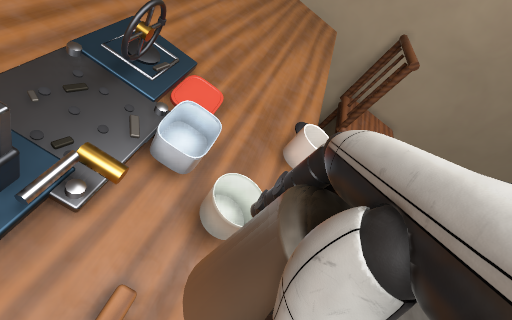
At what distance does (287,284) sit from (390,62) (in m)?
1.954

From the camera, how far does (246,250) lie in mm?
171

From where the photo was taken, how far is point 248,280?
16.3cm

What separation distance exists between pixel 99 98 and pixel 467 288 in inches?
21.43

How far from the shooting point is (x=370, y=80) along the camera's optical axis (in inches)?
73.32

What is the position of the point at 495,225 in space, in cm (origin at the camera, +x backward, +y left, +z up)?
(-7.0, -5.9, -1.6)

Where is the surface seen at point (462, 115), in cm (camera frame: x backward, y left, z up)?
(-184.1, -133.4, 28.7)

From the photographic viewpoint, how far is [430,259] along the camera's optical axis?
0.259 feet

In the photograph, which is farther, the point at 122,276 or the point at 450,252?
the point at 122,276

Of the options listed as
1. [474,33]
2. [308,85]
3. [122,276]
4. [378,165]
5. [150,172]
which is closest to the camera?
[378,165]

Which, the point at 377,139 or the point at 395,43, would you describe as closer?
the point at 377,139

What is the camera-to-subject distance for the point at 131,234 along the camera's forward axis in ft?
1.328

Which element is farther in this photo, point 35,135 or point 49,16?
point 49,16

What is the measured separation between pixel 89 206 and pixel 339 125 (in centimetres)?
147.2

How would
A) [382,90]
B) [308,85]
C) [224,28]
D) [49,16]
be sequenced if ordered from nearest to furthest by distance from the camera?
[49,16] < [224,28] < [308,85] < [382,90]

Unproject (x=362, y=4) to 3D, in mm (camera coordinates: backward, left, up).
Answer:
(-1616, -604, 881)

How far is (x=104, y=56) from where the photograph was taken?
1.770 feet

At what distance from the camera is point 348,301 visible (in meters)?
0.095

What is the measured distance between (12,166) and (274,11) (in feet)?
3.991

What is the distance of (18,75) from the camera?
1.420 feet

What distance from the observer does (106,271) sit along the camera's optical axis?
36.3 cm

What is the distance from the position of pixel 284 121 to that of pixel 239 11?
0.538m

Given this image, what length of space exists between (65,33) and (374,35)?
1.646 meters
